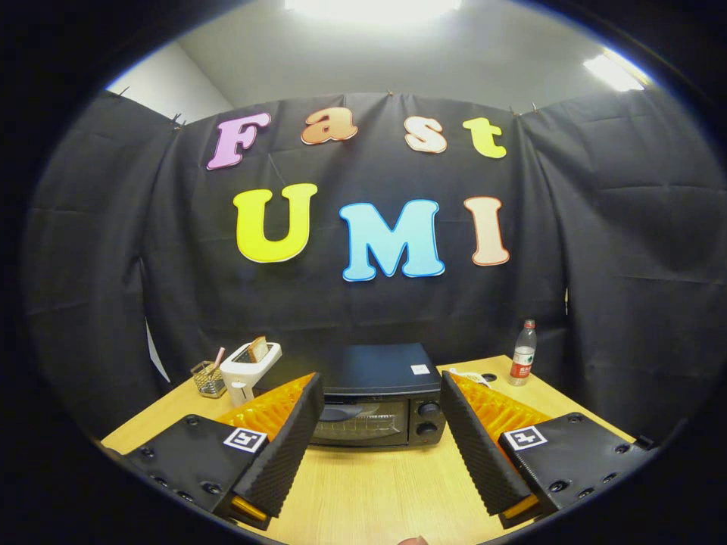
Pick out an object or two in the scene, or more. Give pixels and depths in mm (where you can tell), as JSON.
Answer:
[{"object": "bottle", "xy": [522, 353], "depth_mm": 522}, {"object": "toaster oven", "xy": [378, 397], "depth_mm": 326}, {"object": "counter", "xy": [379, 492]}, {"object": "basket", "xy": [207, 378], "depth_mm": 533}]

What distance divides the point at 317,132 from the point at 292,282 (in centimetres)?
71.6

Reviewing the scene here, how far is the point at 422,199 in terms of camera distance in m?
0.856

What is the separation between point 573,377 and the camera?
578 millimetres

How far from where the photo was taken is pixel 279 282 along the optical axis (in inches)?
32.58

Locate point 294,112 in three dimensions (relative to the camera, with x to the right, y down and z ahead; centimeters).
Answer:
(-33.6, -83.3, 83.9)

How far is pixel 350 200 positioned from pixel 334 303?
42.2cm

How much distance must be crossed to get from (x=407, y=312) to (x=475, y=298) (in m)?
0.276

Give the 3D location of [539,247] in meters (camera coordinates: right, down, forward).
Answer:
(0.709, -0.120, 0.797)

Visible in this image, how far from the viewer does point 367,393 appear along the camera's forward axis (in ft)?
1.088

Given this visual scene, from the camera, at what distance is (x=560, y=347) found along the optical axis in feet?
2.318

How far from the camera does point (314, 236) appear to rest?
83.7cm

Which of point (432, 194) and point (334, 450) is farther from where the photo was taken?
point (432, 194)

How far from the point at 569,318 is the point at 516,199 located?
62.1 centimetres

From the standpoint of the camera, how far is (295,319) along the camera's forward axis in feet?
2.725

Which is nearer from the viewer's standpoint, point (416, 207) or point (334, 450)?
point (334, 450)

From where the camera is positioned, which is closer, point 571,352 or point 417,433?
point 417,433

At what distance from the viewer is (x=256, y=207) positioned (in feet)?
2.691
